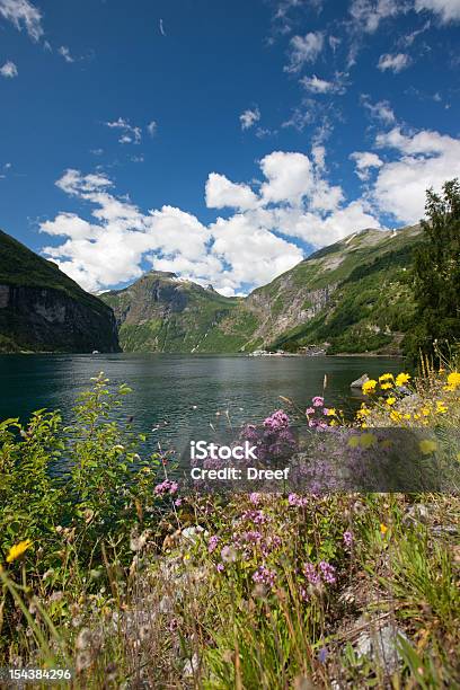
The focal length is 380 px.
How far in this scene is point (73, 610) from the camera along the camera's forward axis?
265 cm

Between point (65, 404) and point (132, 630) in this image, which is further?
point (65, 404)

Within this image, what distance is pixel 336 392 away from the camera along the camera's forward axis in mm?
57062

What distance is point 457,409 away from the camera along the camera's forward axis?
6.09 m

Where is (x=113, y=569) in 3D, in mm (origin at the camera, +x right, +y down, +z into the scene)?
(-728, 1403, 2350)

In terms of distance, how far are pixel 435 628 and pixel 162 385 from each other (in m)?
74.2

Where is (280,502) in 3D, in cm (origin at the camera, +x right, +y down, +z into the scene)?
(59, 186, 446)

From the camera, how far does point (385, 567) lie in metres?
3.07

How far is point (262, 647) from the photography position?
2.57 metres

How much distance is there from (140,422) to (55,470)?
17359 millimetres

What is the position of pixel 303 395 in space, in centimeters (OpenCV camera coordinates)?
(1099, 747, 5606)

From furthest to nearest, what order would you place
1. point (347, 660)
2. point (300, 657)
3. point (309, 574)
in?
point (309, 574)
point (347, 660)
point (300, 657)

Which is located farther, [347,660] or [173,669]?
[173,669]

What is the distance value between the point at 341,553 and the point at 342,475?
1.04 metres

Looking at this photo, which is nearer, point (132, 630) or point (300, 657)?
point (300, 657)

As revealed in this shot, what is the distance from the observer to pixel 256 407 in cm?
4491

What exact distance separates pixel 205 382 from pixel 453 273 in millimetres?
57300

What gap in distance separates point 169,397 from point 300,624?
55.3 meters

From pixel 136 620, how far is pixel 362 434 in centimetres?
402

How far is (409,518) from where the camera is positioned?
11.4 ft

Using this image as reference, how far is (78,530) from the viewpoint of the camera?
22.7ft

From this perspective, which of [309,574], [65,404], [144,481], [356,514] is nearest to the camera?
[309,574]

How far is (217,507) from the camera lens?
5.10m
